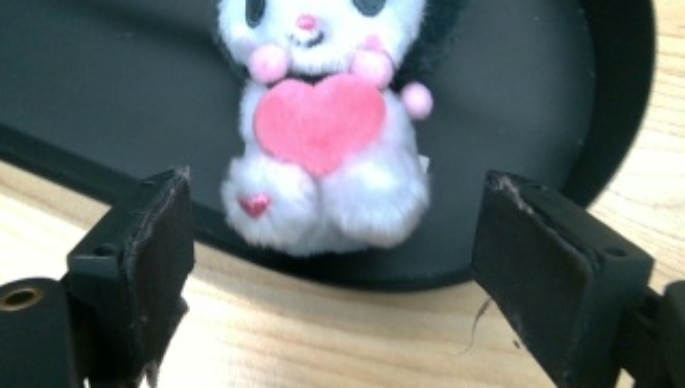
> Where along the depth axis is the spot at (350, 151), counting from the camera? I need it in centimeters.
11.1
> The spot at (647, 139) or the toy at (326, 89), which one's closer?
toy at (326, 89)
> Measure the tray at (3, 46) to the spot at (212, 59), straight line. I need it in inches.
3.3
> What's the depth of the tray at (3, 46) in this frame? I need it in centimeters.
16.5
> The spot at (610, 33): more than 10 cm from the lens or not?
yes
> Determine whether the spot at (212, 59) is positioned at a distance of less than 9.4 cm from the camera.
no
